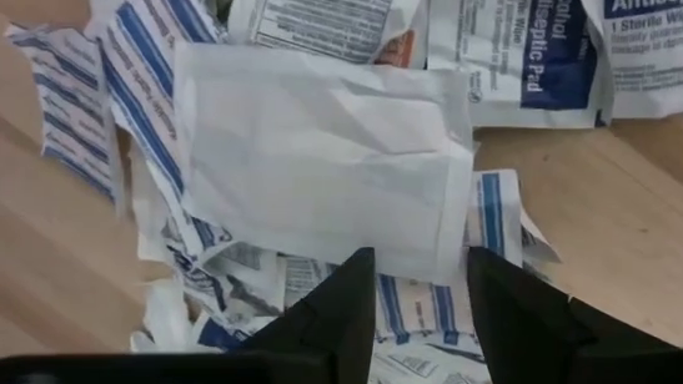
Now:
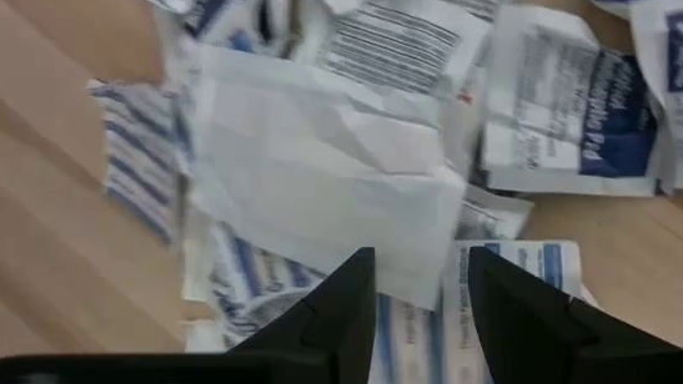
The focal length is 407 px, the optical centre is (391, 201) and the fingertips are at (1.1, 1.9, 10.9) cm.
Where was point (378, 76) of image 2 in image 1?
[327, 17]
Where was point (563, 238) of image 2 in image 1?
[502, 169]
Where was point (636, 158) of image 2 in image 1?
[577, 90]
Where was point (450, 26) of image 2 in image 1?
out of view
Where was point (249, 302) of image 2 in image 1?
[201, 254]
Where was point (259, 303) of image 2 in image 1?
[212, 254]
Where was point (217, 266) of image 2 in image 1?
[169, 220]
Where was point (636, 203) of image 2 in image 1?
[576, 135]
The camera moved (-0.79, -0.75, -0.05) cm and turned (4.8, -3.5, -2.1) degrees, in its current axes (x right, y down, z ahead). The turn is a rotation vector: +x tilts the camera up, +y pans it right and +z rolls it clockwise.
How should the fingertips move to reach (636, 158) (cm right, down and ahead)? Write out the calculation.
Match in image 1: (577, 90)
Lens distortion: small
Corrected for the turn = (577, 90) rotated by (-4.8, 3.5, 2.1) degrees = (608, 130)
Shift in x = 608 - 636 = -28 px
Pixels from centre = 608 - 391 = 217 px
Depth = (focal length * move right - pixels from centre * move ahead) / shift = (407 * (-0.79) - 217 * (-0.05)) / (-28) = (-321.53 - (-10.85)) / (-28) = -310.68 / (-28) = 11.1 cm
Right of the camera = (x - centre x) * depth / focal length = (636 - 391) * 11.1 / 407 = 6.7 cm
Down from the camera = (y - centre y) * depth / focal length = (158 - 201) * 11.1 / 407 = -1.2 cm
Offset = (right, down, depth) - fingertips = (6.7, -1.2, 11.1) - (1.1, 1.9, 10.9) = (5.6, -3.1, 0.2) cm
Would the fingertips close on that exact spot? no
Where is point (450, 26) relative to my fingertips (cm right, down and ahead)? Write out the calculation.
Match in image 1: out of view, so can't triangulate
Estimated depth ~ 10.6 cm
Right of the camera = (x - centre x) * depth / focal length = (450 - 391) * 10.6 / 407 = 1.5 cm
Down from the camera = (y - centre y) * depth / focal length = (26 - 201) * 10.6 / 407 = -4.6 cm
Offset = (right, down, depth) - fingertips = (1.5, -4.6, 10.6) - (1.1, 1.9, 10.9) = (0.4, -6.5, -0.3) cm
Would the fingertips close on that exact spot? no
